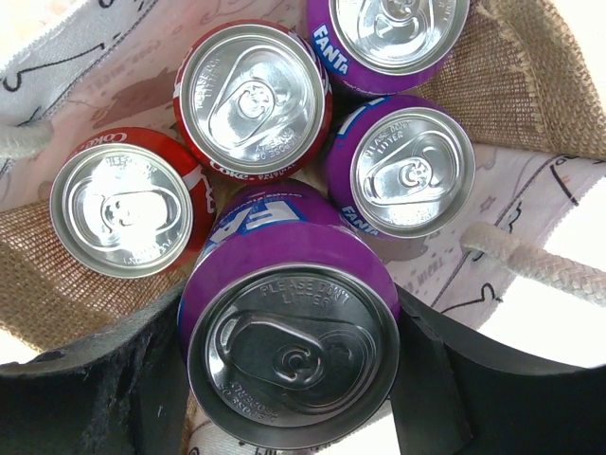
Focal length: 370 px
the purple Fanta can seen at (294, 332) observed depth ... 0.091 meters.
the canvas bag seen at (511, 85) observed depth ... 0.153 meters.
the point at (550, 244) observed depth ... 0.123 meters.
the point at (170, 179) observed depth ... 0.143 meters.
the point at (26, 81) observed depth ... 0.099 meters.
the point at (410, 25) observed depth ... 0.137 meters.
